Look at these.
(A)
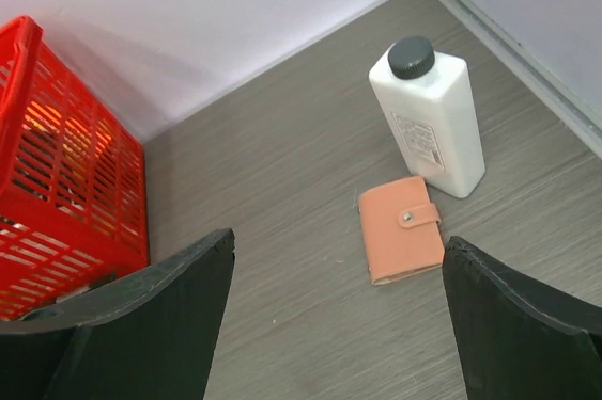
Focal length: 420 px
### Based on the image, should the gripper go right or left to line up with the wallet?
Right

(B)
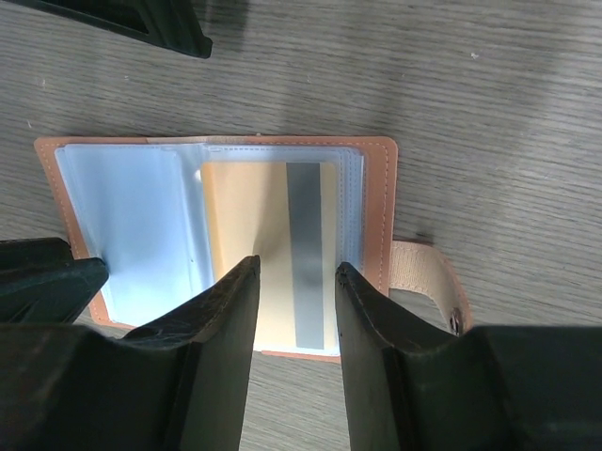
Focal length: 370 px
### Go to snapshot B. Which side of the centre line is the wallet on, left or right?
Left

